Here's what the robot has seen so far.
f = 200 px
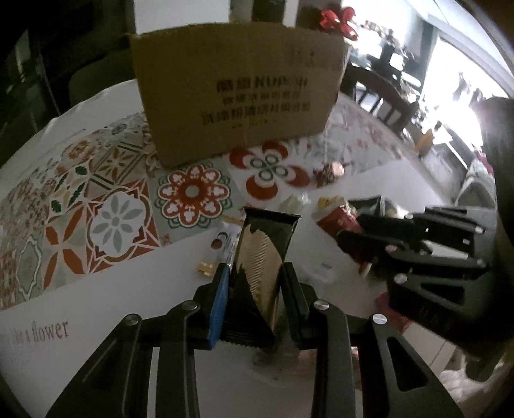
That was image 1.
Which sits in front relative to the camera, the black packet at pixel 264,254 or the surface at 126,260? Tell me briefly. The black packet at pixel 264,254.
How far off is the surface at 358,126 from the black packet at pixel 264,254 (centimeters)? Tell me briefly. 33.1 centimeters or so.
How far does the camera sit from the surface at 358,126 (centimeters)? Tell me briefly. Depth: 30.7 centimeters.
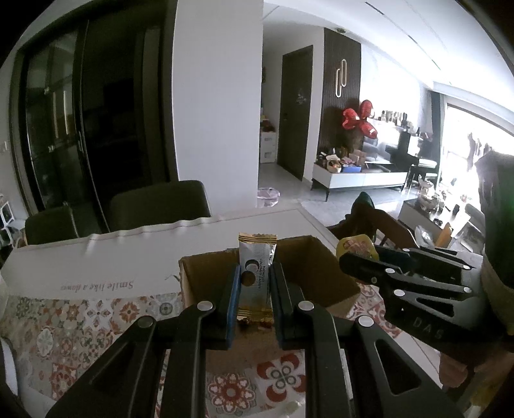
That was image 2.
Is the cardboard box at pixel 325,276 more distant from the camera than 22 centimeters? Yes.
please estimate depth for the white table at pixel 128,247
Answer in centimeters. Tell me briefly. It's about 50.9 centimeters away.
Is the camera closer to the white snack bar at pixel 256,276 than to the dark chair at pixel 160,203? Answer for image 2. Yes.
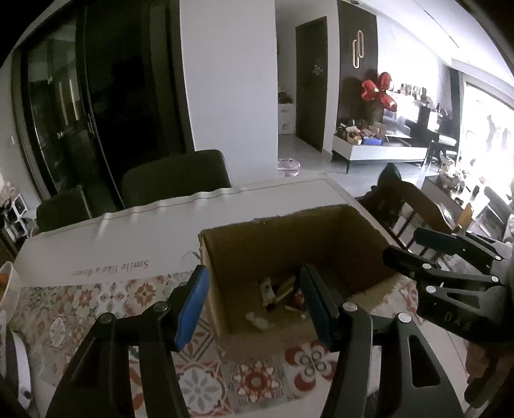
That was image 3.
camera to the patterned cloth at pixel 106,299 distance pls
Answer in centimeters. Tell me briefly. Close to 31.5 centimeters.
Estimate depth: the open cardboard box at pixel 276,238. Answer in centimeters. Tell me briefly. Around 28.9 centimeters.
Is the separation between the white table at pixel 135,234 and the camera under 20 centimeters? No.
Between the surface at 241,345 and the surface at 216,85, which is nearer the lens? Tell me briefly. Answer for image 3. The surface at 241,345 is closer.
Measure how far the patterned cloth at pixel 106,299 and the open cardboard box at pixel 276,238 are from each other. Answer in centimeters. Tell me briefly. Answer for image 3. roughly 38.7 centimeters
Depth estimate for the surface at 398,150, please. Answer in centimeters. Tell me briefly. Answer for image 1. Looks like 29.0 centimeters.
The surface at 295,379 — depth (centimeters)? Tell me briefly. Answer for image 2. Somewhere near 24.6 centimeters.
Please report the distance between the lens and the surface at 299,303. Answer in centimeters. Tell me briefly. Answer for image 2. The camera is 7.8 centimeters from the surface at 299,303.
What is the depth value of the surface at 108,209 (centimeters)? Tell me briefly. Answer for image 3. That's 140.2 centimeters.
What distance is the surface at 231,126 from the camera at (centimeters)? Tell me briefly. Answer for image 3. Roughly 120.6 centimeters.
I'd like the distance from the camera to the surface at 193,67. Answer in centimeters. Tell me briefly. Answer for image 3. The camera is 88.3 centimeters from the surface at 193,67.
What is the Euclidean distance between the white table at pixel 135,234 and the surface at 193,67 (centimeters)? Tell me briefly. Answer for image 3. My estimate is 103.6 centimeters.
